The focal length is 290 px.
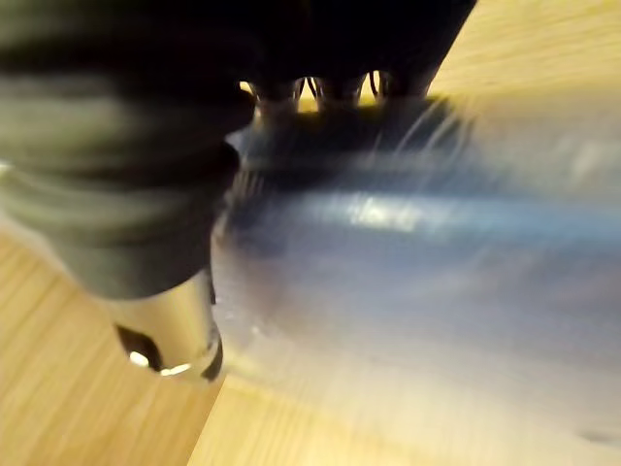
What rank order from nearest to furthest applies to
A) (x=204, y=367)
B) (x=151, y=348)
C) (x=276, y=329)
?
(x=151, y=348) → (x=204, y=367) → (x=276, y=329)

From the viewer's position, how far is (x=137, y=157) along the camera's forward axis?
0.05m

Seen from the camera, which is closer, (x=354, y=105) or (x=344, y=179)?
(x=344, y=179)

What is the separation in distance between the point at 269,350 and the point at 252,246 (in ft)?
0.35

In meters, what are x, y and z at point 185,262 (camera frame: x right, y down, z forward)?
(-0.026, 0.004, 0.066)

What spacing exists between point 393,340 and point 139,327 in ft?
0.31

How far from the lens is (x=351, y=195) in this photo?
67 mm

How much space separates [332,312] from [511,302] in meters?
0.06

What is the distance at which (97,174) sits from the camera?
0.05 m

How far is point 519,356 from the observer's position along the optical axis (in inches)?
4.00

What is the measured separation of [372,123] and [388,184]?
0.098 ft

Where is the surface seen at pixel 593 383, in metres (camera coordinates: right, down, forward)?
(0.102, 0.049, 0.100)

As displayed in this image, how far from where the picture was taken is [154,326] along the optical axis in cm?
8.6

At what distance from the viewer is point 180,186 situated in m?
0.05

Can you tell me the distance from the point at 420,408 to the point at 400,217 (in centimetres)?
14.2

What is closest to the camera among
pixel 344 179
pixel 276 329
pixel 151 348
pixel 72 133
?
pixel 72 133

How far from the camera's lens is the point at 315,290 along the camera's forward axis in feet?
0.33

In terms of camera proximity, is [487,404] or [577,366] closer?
[577,366]

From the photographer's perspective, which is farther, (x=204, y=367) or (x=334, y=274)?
(x=204, y=367)

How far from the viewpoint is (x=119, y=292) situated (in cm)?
6.3

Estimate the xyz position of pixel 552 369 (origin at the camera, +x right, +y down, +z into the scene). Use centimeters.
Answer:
(8.8, 4.4, 10.1)

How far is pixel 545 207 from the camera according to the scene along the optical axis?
5.2 cm

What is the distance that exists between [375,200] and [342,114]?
40 millimetres
